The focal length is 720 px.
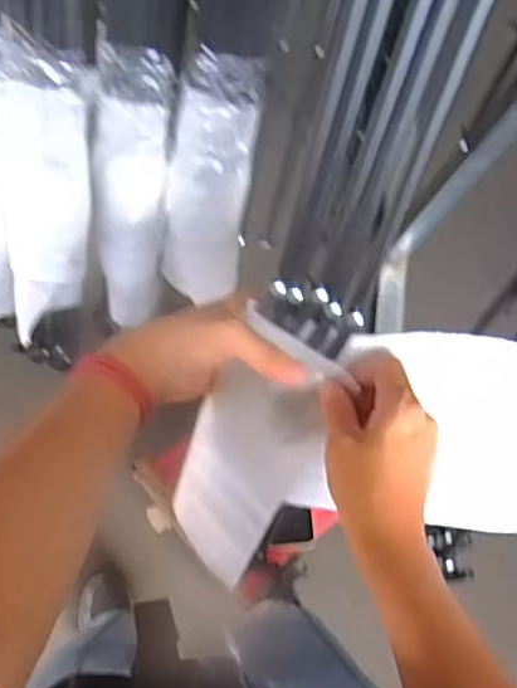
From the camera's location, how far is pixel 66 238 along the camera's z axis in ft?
1.808

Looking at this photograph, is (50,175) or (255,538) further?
(50,175)

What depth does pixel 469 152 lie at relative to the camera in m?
1.024

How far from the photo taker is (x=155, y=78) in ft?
1.653

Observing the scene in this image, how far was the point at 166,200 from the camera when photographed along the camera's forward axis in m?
0.574

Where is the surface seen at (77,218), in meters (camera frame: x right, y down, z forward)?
(-0.137, -0.095, 0.546)

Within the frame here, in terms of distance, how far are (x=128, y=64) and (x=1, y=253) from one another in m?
0.179

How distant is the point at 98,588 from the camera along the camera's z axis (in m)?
1.179

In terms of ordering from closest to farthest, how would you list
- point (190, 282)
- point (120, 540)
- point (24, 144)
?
point (24, 144)
point (190, 282)
point (120, 540)

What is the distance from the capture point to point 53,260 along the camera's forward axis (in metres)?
0.560

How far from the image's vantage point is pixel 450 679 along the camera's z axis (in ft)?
1.120

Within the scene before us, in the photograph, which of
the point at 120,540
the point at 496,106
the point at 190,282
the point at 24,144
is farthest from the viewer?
the point at 120,540

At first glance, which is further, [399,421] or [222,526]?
[222,526]

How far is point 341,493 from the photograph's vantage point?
391 millimetres

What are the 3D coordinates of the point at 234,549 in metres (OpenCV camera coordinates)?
(-0.015, 0.132, 0.450)

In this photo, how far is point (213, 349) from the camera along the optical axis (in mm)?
427

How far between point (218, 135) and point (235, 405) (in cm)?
20.4

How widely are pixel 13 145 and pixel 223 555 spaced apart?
32.3 cm

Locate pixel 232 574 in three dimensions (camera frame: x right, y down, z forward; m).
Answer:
(-0.017, 0.149, 0.450)

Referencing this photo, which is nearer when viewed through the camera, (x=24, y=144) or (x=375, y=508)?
(x=375, y=508)

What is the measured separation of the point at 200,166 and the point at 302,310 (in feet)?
0.563

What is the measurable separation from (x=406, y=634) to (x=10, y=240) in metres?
0.411

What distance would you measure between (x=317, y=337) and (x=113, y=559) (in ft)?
2.935
